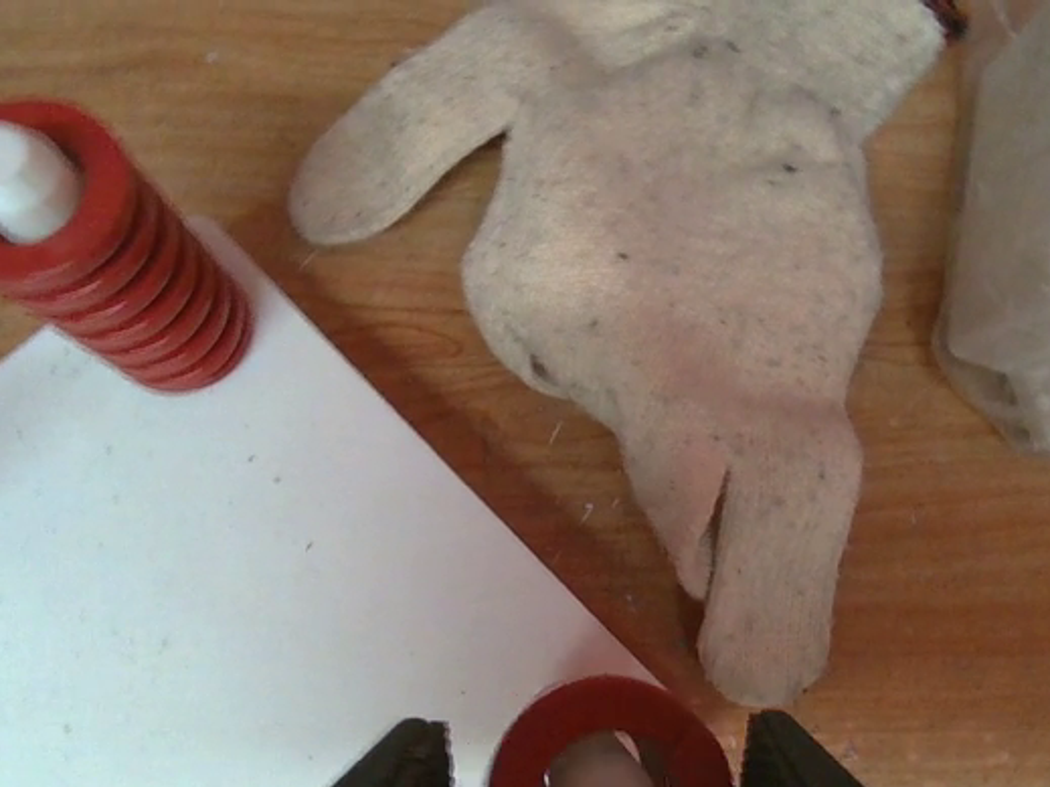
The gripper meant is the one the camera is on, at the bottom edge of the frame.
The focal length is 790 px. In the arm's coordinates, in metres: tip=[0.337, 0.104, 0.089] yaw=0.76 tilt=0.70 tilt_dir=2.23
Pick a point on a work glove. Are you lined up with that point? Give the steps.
Work glove: at (672, 261)
Spot straight below the gripper: (596, 748)
Error right in the image ≈ 0.018 m
Error up in the image ≈ 0.092 m
Image right, in the arm's axes = (cos(yaw), sin(yaw)) = (cos(0.76), sin(0.76)) = (0.725, 0.689)
Image up, in the arm's axes = (-sin(yaw), cos(yaw)) = (-0.689, 0.725)
Move = error right × image right + error up × image up = 0.018 × (0.725, 0.689) + 0.092 × (-0.689, 0.725) = (-0.050, 0.079) m
New position = tip + move = (0.337, 0.104) + (-0.050, 0.079) = (0.287, 0.183) m
Length of the move = √((-0.050)² + 0.079²) = 0.093 m
Lined up (within 0.02 m)? 0.093 ≥ 0.02, so no
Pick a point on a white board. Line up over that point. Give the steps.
White board: at (215, 585)
Spot straight below the gripper: (596, 748)
Error right in the image ≈ -0.072 m
Error up in the image ≈ 0.026 m
Image right, in the arm's axes = (cos(yaw), sin(yaw)) = (cos(0.76), sin(0.76)) = (0.725, 0.689)
Image up, in the arm's axes = (-sin(yaw), cos(yaw)) = (-0.689, 0.725)
Move = error right × image right + error up × image up = -0.072 × (0.725, 0.689) + 0.026 × (-0.689, 0.725) = (-0.070, -0.031) m
New position = tip + move = (0.337, 0.104) + (-0.070, -0.031) = (0.267, 0.073) m
Length of the move = √((-0.070)² + (-0.031)²) = 0.077 m
Lined up before moving (within 0.02 m)? 0.077 ≥ 0.02, so no
